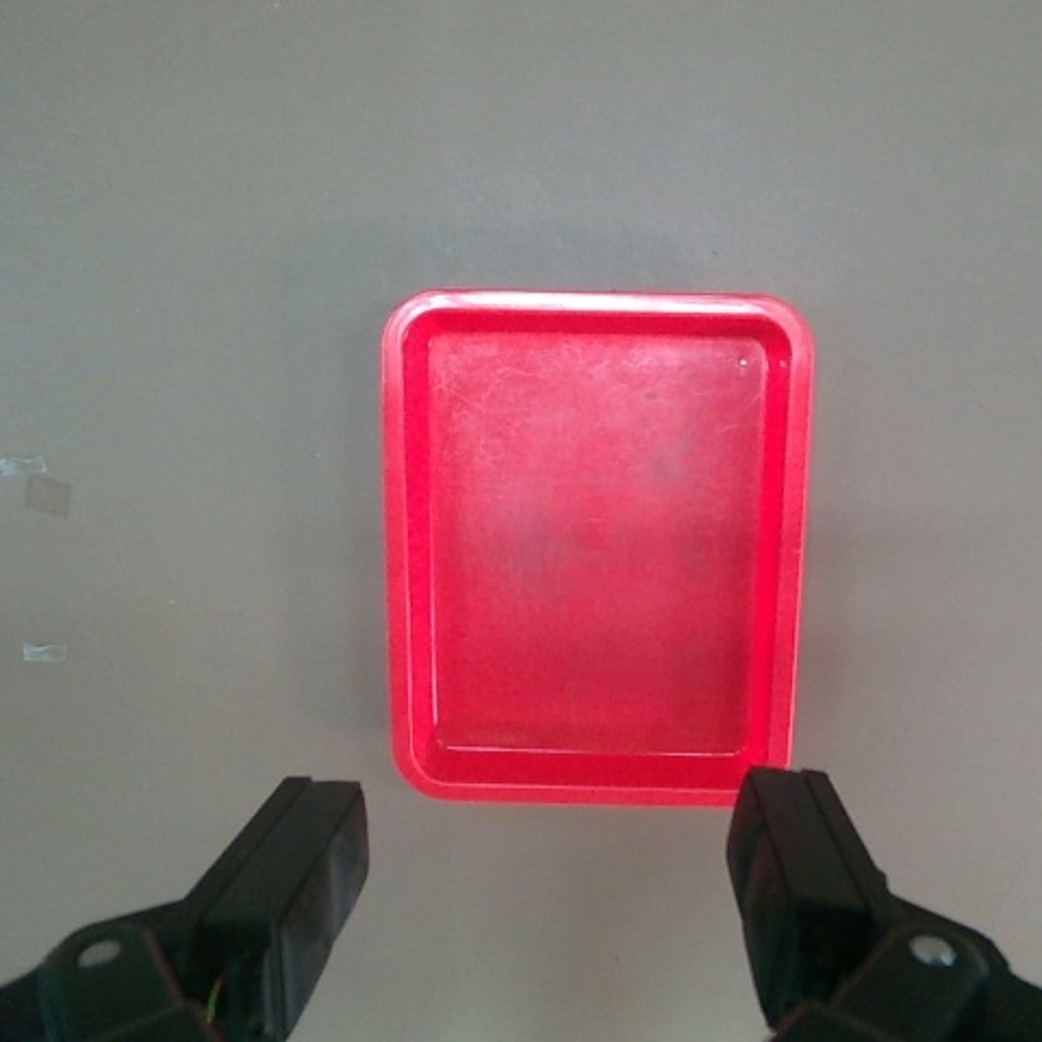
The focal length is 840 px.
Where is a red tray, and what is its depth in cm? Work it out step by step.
Location: (595, 450)
Opposite edges: (589, 802), (598, 294)
Apparent span = √((598 − 589)² + (802 − 294)²) = 508 px
Real span ≈ 33.1 cm
Distance from the camera = focal length × real span / apparent span = 840 × 33.1 / 508 = 54.7 cm
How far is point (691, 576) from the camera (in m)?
0.56
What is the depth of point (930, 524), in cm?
55.5
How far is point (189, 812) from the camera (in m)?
0.60
